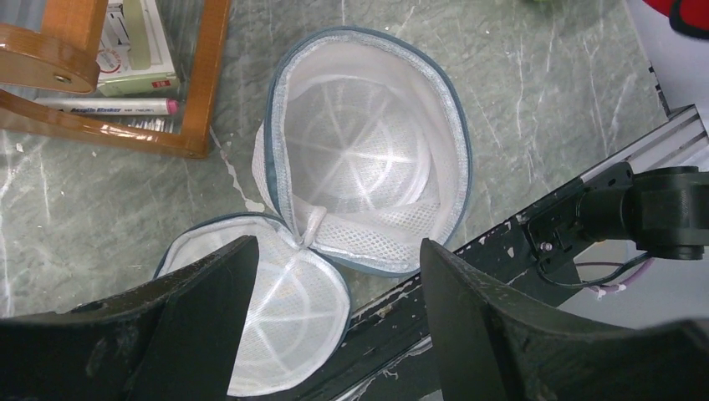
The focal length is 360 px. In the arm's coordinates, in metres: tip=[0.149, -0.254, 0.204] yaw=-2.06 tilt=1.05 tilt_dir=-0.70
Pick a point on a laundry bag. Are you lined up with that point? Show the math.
Laundry bag: pixel (363, 162)
Where the gripper would land if lowered straight down: (284, 246)
Error right in the image ≈ 0.082 m
Error up in the image ≈ 0.084 m
Image right, in the arm's axes = (cos(yaw), sin(yaw)) = (cos(-2.06), sin(-2.06)) = (-0.470, -0.883)
Image up, in the arm's axes = (-sin(yaw), cos(yaw)) = (0.883, -0.470)
Move = error right × image right + error up × image up = 0.082 × (-0.470, -0.883) + 0.084 × (0.883, -0.470) = (0.036, -0.112) m
Target = tip + move = (0.149, -0.254) + (0.036, -0.112) = (0.185, -0.366) m
Length of the move = √(0.036² + (-0.112)²) = 0.118 m
Lined up (within 0.02 m)? 0.118 ≥ 0.02, so no
